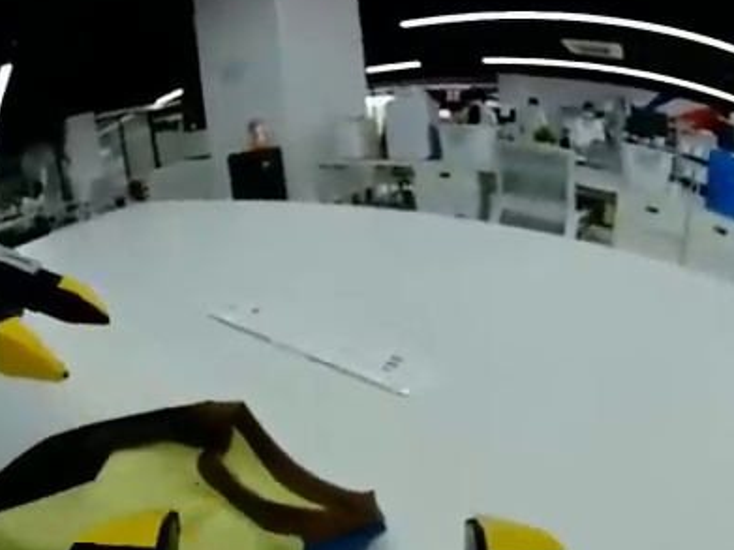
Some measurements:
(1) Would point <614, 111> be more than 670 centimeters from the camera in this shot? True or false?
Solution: False.
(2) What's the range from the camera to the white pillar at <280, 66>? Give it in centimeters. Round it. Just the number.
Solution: 255
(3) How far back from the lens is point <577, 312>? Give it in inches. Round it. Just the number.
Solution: 18
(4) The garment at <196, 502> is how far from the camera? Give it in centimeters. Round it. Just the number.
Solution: 20
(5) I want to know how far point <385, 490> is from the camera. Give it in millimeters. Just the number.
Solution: 226
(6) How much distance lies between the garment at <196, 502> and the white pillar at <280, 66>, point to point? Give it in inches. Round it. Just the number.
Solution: 115
